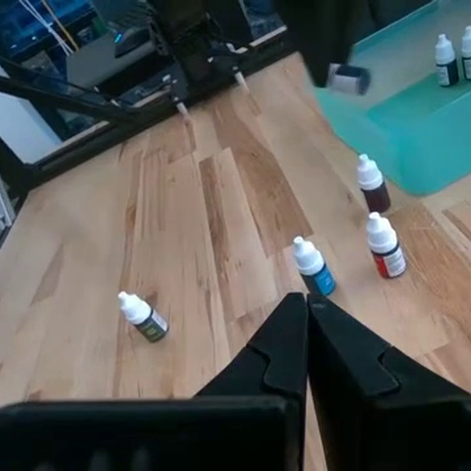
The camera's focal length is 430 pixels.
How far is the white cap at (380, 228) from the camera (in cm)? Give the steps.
Actual span ≈ 2.4 cm
Endpoints: (379, 215), (384, 253)
Apparent span = √((384 − 379)² + (253 − 215)²) = 38 px
Depth = focal length × actual span / apparent span = 430 × 2.4 / 38 = 27.2 cm
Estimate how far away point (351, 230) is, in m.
0.329
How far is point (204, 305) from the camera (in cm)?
33.6
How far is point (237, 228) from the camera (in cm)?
39.6
